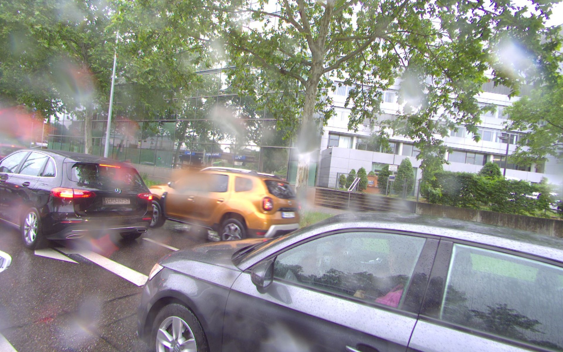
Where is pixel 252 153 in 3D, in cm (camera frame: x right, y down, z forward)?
(-236, -224, 2239)

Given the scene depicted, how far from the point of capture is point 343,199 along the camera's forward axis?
1914 centimetres

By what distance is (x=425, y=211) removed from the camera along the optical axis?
1593cm

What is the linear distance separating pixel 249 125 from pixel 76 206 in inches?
971

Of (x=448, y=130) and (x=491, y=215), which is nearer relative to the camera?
(x=448, y=130)

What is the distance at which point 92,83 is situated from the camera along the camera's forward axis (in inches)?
643

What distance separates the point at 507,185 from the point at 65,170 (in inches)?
697

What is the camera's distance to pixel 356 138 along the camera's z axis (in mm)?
44453

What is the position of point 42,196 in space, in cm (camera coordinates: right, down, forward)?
(-355, 18, 427)

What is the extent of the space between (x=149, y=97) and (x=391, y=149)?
13.4 metres

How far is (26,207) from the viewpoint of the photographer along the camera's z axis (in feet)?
15.3

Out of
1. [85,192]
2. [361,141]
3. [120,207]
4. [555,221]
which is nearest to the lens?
[85,192]

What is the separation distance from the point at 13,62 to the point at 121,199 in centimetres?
1465

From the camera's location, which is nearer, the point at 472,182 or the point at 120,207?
the point at 120,207

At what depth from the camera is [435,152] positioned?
335 inches

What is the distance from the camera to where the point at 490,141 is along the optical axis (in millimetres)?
45636

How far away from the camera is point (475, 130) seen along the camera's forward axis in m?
8.14

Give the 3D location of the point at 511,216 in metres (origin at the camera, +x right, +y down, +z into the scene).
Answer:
(11.05, 1.53, 13.97)

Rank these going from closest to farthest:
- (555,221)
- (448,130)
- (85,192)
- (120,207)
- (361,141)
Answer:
(85,192), (120,207), (448,130), (555,221), (361,141)

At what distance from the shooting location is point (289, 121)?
12231 mm

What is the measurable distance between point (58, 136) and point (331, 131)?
38200mm

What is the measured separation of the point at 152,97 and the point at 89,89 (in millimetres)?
3730

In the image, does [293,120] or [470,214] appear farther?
[470,214]
